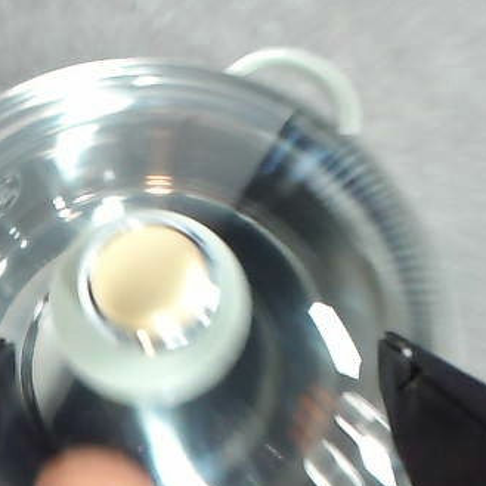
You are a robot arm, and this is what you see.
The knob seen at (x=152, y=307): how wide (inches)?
I'd put it at 2.8 in.

